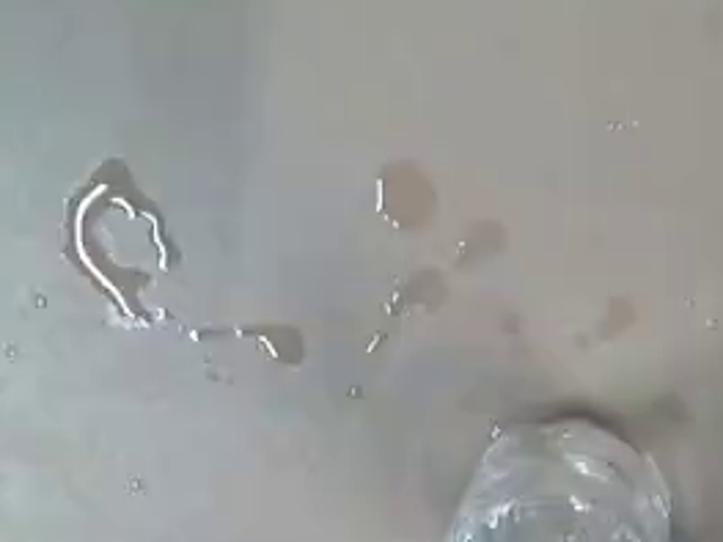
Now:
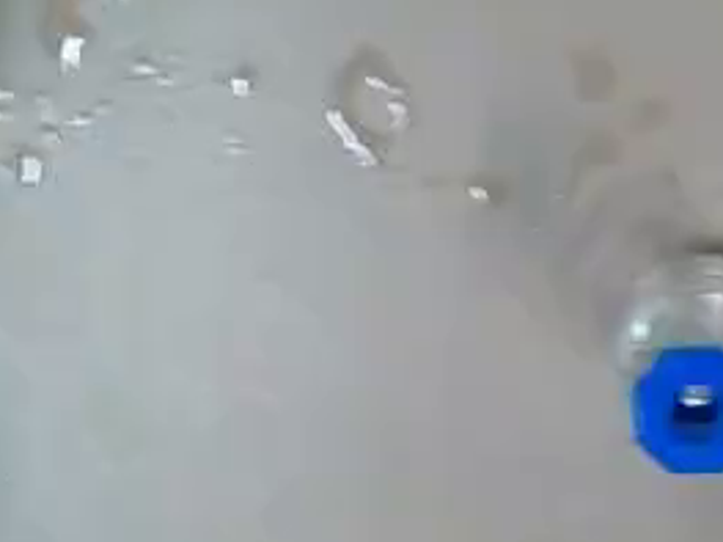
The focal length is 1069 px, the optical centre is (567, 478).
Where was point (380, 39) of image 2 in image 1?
[124, 155]
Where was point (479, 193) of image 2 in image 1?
[269, 347]
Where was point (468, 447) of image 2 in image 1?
out of view
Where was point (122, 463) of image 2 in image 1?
out of view
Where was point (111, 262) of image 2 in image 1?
out of view
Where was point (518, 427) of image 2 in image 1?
out of view
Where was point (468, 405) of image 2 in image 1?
out of view
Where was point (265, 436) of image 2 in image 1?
out of view
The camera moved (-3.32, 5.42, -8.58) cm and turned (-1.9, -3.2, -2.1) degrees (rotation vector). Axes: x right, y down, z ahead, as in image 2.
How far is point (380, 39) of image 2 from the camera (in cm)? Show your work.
Match in image 1: (124, 155)
Lens distortion: small
Corrected for the turn = (124, 155) rotated by (1.9, 3.2, 2.1) degrees = (201, 108)
Shift in x = 201 − 380 = -179 px
Pixels from centre = 201 − 567 = -366 px
Depth = (focal length × move right − pixels from centre × move ahead) / shift = (1069 × (-3.32) − (-366) × (-8.58)) / (-179) = (-3549.08 − 3140.28) / (-179) = -6689.36 / (-179) = 37.4 cm
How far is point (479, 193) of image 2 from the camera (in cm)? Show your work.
Match in image 1: (269, 347)
Lens distortion: small
Corrected for the turn = (269, 347) rotated by (1.9, 3.2, 2.1) degrees = (337, 303)
Shift in x = 337 − 479 = -142 px
Pixels from centre = 337 − 567 = -230 px
Depth = (focal length × move right − pixels from centre × move ahead) / shift = (1069 × (-3.32) − (-230) × (-8.58)) / (-142) = (-3549.08 − 1973.4) / (-142) = -5522.48 / (-142) = 38.9 cm
